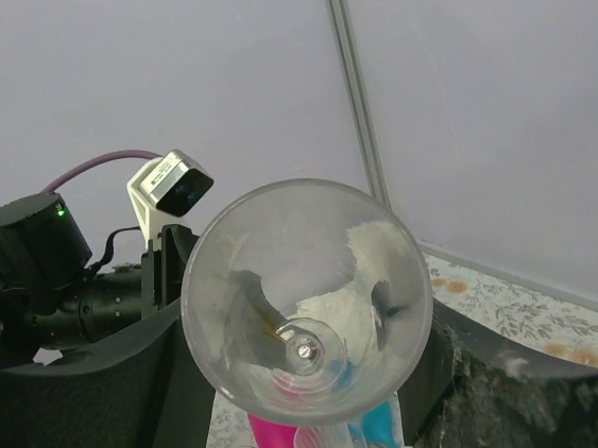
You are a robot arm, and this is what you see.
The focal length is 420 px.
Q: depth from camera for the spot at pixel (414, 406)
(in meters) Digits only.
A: 0.09
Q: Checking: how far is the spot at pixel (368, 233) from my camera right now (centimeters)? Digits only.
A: 9
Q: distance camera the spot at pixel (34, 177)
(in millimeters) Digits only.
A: 630
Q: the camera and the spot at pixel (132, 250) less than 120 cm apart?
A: yes
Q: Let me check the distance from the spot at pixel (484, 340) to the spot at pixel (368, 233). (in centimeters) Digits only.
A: 3
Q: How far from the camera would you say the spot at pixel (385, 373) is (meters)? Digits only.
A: 0.09
